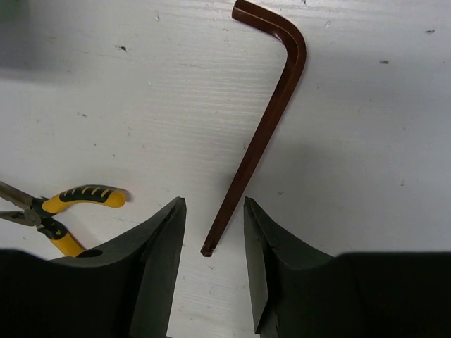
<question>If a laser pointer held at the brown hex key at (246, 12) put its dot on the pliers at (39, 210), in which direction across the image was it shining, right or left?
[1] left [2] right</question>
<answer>[1]</answer>
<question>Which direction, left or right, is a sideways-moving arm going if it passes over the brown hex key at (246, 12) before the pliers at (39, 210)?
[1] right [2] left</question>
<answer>[2]</answer>
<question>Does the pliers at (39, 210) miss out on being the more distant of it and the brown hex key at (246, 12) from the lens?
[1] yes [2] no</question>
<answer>[2]</answer>
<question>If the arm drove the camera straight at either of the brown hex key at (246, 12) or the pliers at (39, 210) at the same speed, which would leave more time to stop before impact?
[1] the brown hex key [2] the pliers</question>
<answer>[2]</answer>
